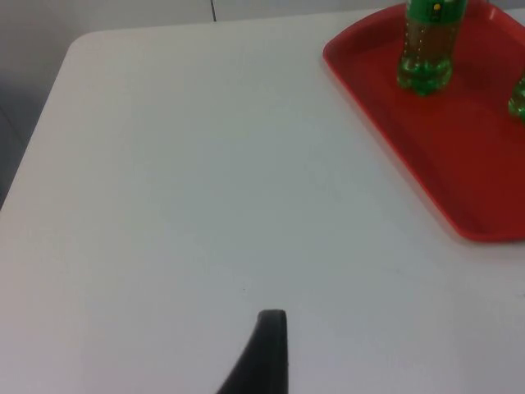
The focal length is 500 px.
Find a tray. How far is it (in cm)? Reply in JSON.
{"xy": [443, 157], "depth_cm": 53.2}
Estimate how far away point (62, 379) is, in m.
0.409
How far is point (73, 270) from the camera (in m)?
0.478
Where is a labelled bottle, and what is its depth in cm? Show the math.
Pixel: (426, 49)
Opposite edges: (404, 42), (452, 49)
Apparent size = √((452 − 404)² + (49 − 42)²) = 49 px
True size ≈ 5.3 cm
Depth = focal length × true size ÷ apparent size = 500 × 5.3 ÷ 49 = 54.1 cm
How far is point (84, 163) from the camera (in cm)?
57.1
